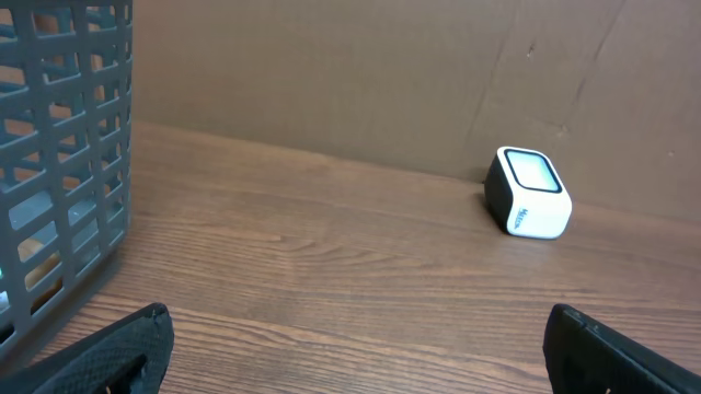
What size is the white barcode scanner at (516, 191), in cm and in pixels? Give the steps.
True size ~ 11.7 cm
Opposite edges: (485, 187), (569, 198)
Size in pixels = sqrt((569 - 485)**2 + (198 - 187)**2) = 85 px
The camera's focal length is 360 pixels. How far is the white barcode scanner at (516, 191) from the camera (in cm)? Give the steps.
Depth = focal length * true size / size in pixels = 360 * 11.7 / 85 = 49.6 cm
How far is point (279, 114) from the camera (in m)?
0.617
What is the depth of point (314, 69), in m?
0.577
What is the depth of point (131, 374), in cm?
8.0
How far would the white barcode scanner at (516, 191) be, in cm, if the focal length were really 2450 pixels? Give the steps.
Depth = focal length * true size / size in pixels = 2450 * 11.7 / 85 = 337.2 cm
